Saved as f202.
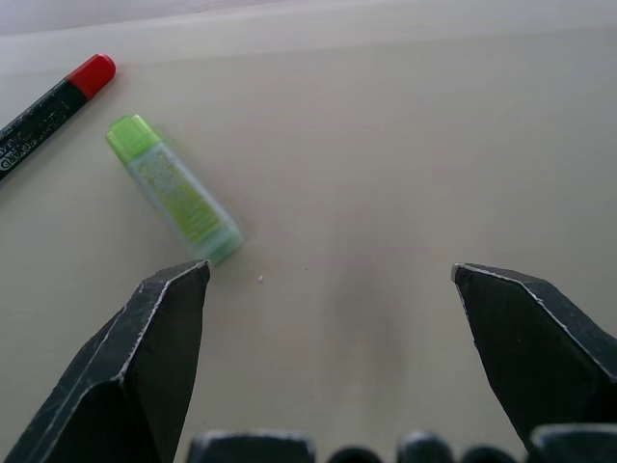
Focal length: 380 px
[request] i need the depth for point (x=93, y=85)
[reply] 26.1 centimeters.
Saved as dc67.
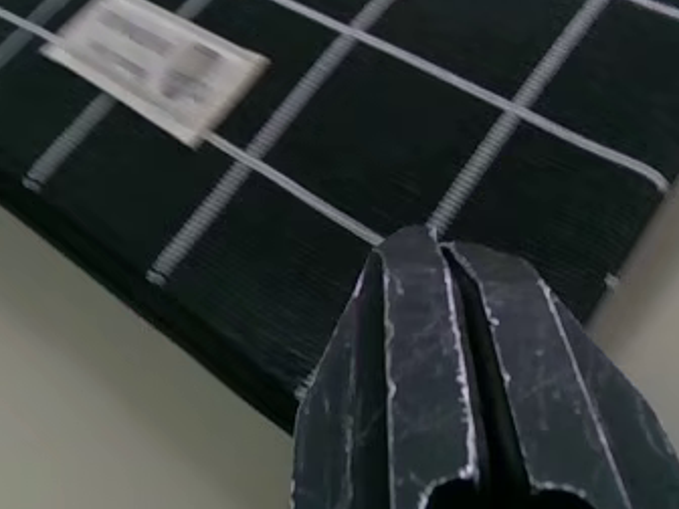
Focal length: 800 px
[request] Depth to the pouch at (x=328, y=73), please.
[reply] 15.5 centimeters.
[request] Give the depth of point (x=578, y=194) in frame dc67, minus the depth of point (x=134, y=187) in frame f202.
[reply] -7.4 centimeters.
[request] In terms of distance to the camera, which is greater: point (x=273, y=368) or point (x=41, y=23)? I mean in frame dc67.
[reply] Point (x=41, y=23).
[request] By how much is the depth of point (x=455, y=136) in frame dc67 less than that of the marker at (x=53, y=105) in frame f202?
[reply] 10.7 centimeters.
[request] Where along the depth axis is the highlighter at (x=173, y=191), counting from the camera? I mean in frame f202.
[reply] 18.5 centimeters.
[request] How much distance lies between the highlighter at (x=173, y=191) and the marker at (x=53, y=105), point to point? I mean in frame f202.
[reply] 13.5 centimeters.
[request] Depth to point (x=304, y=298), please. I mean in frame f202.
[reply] 15.1 centimeters.
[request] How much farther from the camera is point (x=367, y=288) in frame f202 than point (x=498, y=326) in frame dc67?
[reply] 7.8 centimeters.
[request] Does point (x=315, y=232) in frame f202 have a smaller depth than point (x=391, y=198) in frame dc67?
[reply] No.
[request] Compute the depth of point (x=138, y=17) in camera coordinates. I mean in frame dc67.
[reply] 17.7 centimeters.
